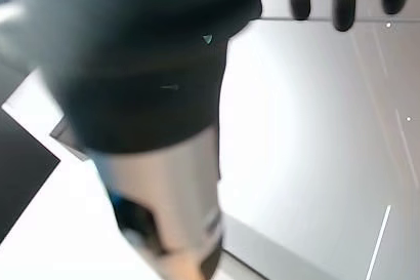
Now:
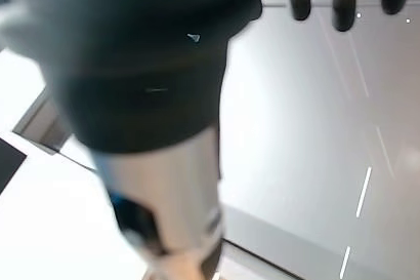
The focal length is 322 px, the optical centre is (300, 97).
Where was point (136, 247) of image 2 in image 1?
on the gripper
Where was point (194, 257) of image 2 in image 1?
on the gripper
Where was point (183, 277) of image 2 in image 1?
on the gripper
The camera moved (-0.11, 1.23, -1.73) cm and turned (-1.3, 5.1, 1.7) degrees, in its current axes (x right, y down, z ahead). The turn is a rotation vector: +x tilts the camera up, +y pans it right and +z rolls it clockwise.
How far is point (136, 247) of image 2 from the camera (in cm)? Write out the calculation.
Same point in image 1: it moves with the camera, so can't triangulate
Depth ≈ 7.0 cm
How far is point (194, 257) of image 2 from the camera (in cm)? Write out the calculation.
Same point in image 1: it moves with the camera, so can't triangulate
Depth ≈ 7.7 cm
